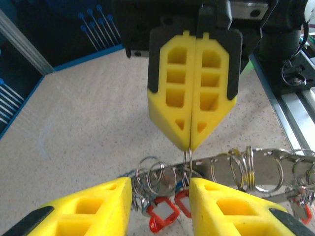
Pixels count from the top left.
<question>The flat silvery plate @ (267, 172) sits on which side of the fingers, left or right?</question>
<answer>right</answer>
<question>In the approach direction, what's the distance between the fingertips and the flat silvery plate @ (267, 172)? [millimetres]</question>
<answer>21</answer>
